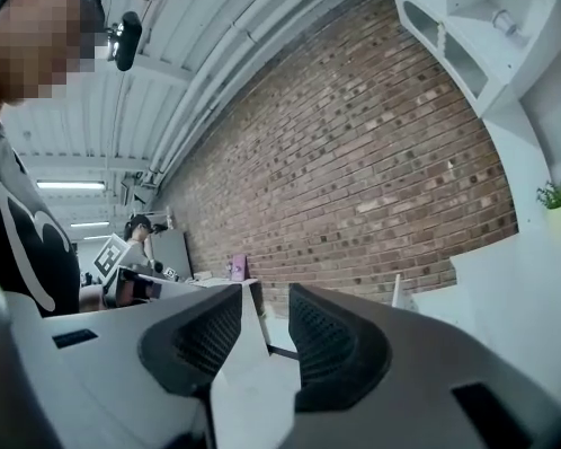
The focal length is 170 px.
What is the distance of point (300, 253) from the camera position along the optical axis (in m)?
1.233

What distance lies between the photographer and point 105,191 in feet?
7.193

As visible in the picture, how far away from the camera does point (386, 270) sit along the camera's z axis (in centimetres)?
89.5

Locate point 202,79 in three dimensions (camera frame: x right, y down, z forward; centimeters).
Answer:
(-65.9, -125.0, 106.8)

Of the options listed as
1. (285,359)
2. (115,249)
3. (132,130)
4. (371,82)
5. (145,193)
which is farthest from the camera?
(145,193)

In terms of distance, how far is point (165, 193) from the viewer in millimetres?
2977

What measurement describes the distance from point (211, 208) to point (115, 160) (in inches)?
84.25

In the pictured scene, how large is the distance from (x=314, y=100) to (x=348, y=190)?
2.139 ft

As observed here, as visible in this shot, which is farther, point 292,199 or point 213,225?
point 213,225

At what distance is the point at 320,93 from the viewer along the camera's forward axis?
948 millimetres

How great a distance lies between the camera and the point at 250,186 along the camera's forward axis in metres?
1.448

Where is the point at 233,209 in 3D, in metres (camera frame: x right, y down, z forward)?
(-0.459, -0.146, 1.630)

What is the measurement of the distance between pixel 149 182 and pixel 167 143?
4.242 ft

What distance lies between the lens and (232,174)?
5.192ft

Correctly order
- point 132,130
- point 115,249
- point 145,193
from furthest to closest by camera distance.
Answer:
point 145,193 → point 132,130 → point 115,249

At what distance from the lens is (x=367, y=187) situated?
903 millimetres

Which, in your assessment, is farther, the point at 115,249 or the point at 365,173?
the point at 365,173

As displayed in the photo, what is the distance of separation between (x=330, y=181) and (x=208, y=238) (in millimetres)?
1598

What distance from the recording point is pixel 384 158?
821 millimetres

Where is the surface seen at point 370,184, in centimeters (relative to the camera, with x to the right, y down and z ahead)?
(50.5, -21.2, 89.3)

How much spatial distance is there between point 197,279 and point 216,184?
1253 millimetres

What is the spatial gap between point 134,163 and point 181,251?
1849 millimetres

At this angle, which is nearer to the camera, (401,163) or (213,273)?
(401,163)
